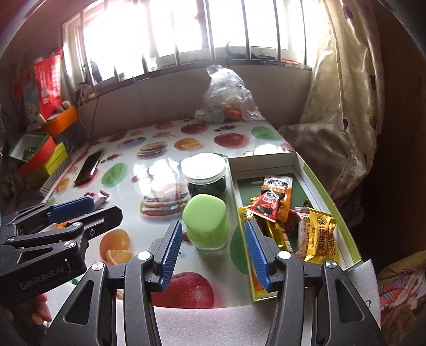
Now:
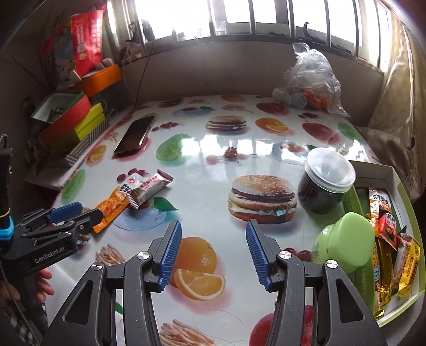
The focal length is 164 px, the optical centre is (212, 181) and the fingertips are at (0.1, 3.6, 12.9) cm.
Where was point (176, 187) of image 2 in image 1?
[111, 201]
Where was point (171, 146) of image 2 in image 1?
[111, 173]
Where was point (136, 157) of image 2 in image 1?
[89, 184]
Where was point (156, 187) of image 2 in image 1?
[98, 202]
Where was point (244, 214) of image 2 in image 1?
[149, 211]
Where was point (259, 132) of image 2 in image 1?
[173, 152]
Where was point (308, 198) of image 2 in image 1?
[194, 193]
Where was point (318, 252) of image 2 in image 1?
[187, 231]
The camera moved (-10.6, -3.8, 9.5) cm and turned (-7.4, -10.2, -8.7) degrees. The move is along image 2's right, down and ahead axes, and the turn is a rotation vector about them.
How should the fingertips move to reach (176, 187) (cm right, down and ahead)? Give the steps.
In image 1: (111, 201)
Lens distortion: too large to triangulate
Estimated depth ≈ 24.4 cm
Right of the camera ≈ -5.5 cm
Down from the camera ≈ 1.0 cm
From the fingertips = (right, down, depth) − fingertips = (-5.5, 1.0, 24.4) − (0.1, 3.6, 12.9) = (-5.6, -2.6, 11.5) cm
Between the fingers? no
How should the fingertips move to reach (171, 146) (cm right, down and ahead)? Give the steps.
In image 1: (111, 173)
Lens distortion: too large to triangulate
Estimated depth ≈ 32.0 cm
Right of the camera ≈ -8.4 cm
Down from the camera ≈ -7.0 cm
From the fingertips = (right, down, depth) − fingertips = (-8.4, -7.0, 32.0) − (0.1, 3.6, 12.9) = (-8.5, -10.6, 19.1) cm
Between the fingers? no
